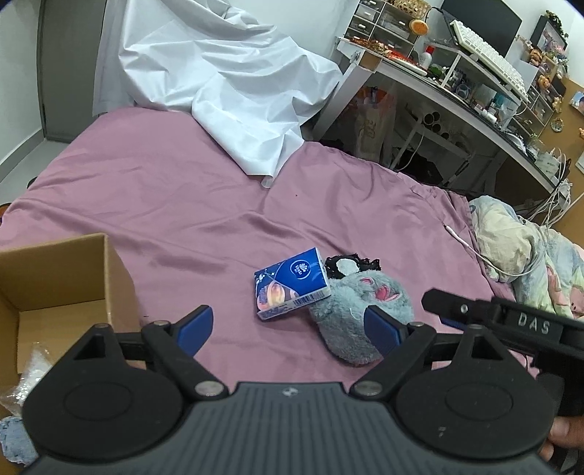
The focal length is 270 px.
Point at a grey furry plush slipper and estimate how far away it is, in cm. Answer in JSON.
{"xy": [350, 311], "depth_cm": 22.9}
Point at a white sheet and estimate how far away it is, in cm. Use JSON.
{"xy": [234, 84], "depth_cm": 54.7}
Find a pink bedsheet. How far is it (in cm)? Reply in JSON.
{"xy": [183, 205], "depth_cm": 33.7}
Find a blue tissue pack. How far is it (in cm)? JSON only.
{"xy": [290, 289], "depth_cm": 24.8}
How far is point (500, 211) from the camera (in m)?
0.49
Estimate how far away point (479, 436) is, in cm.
3.5
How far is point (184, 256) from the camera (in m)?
0.28
